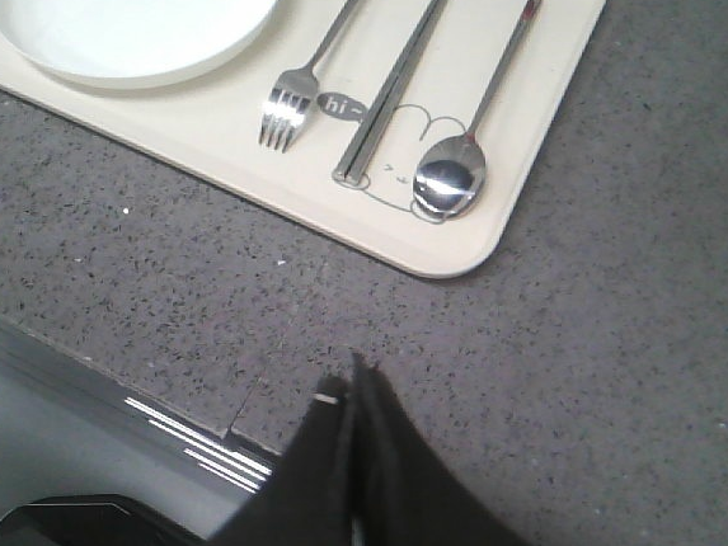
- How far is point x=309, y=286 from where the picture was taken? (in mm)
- 315 mm
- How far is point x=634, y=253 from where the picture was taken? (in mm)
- 331 mm
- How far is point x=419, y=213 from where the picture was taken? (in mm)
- 335 mm
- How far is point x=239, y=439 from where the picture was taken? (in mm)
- 283 mm
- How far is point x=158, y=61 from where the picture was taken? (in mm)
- 368 mm
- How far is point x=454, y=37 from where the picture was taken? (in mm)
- 391 mm
